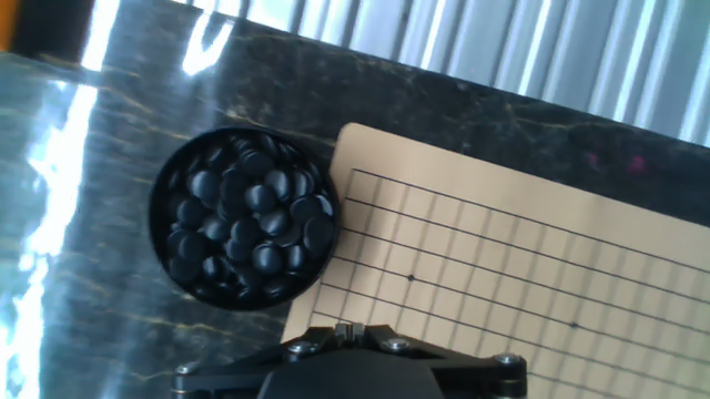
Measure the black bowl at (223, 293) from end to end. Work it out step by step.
Actual span ~ 12.9 cm
Edge pixels: (149, 218), (338, 218)
Apparent span = 338 - 149 = 189 px
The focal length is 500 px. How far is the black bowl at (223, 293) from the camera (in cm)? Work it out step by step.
Distance from the camera = focal length * actual span / apparent span = 500 * 12.9 / 189 = 34.1 cm
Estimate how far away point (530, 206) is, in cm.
40.0
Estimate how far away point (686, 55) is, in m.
0.40
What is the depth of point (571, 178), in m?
0.40
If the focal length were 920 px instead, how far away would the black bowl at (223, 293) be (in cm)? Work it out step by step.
Distance from the camera = focal length * actual span / apparent span = 920 * 12.9 / 189 = 62.8 cm
